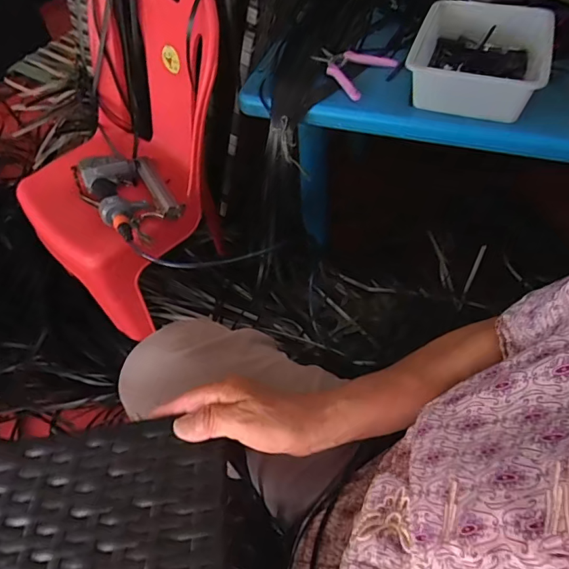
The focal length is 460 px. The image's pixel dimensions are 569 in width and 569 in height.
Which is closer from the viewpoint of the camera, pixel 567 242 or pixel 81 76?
pixel 81 76

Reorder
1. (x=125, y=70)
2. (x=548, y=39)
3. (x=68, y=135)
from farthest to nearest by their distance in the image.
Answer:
(x=68, y=135), (x=125, y=70), (x=548, y=39)

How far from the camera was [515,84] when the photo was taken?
0.680 metres

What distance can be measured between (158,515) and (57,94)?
1065 millimetres

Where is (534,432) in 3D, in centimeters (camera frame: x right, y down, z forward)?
(14.2, 8.4, 26.3)

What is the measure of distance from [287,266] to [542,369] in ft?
2.594

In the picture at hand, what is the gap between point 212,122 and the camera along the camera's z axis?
97.0 centimetres

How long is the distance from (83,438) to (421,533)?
0.921ft

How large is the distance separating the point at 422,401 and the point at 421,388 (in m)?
0.010

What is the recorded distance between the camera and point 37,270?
3.742 feet

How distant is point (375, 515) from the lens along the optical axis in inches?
13.44

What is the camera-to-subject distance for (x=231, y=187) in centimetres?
112.8

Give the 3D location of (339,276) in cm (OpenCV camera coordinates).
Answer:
(13.0, -1.9, 108.4)

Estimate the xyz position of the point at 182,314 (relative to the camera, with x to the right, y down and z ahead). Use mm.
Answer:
(-237, 70, 1073)

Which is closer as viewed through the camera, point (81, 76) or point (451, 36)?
point (451, 36)

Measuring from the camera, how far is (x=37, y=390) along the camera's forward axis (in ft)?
3.324

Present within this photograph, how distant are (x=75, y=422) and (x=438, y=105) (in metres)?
0.936

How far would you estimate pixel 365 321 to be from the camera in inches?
40.63

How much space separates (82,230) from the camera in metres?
0.876

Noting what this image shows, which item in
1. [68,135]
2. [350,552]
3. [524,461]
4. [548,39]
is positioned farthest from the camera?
[68,135]

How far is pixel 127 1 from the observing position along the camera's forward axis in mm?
855

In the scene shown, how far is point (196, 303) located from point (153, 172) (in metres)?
0.323

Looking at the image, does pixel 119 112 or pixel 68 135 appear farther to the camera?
pixel 68 135
